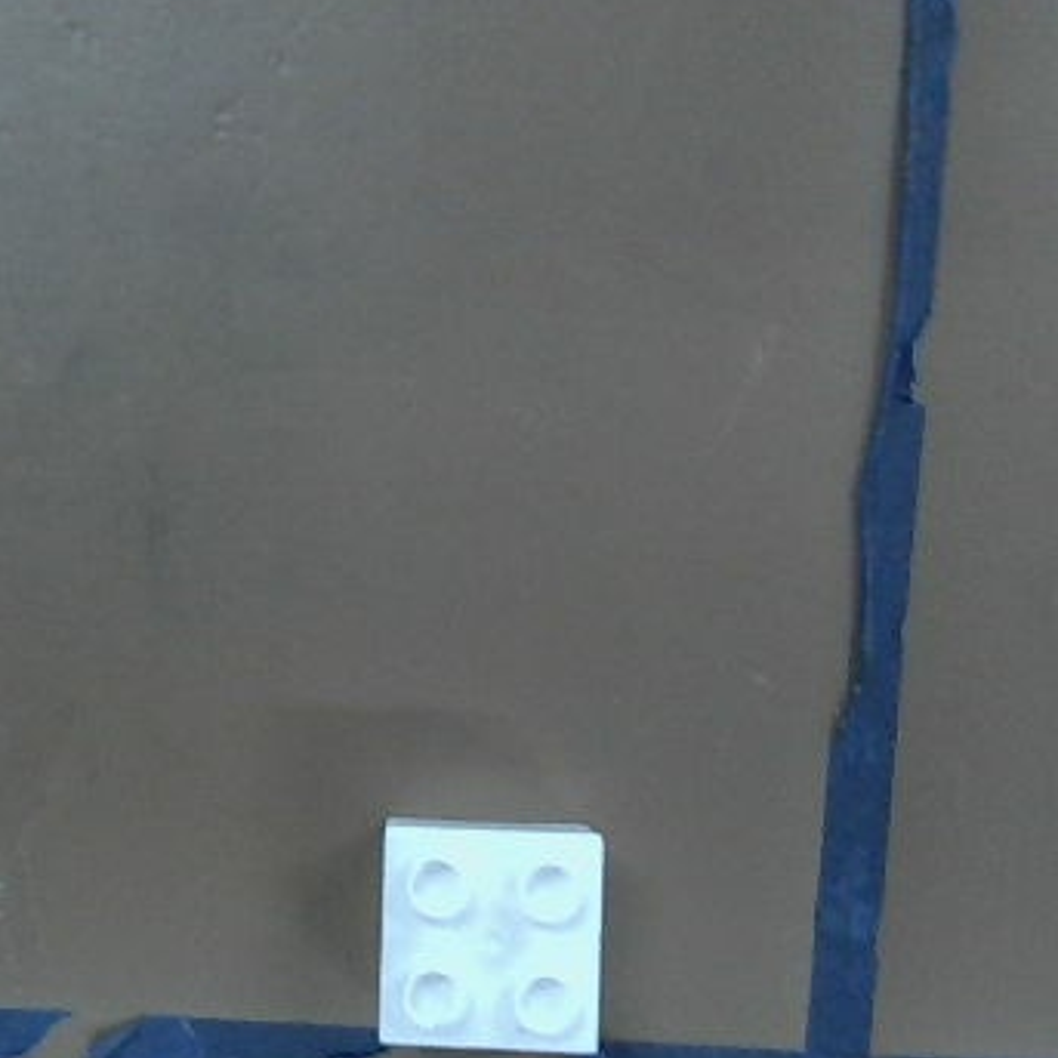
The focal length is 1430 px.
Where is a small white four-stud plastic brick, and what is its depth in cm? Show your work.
Position in the image: (491, 911)
Opposite edges: (487, 1046), (495, 824)
Size in pixels = √((495 − 487)² + (1046 − 824)²) = 222 px
Actual size ≈ 3.2 cm
Depth = focal length × actual size / size in pixels = 1430 × 3.2 / 222 = 20.6 cm
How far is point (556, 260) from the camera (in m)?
0.214
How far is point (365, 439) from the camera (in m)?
0.218
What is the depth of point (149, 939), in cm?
22.9
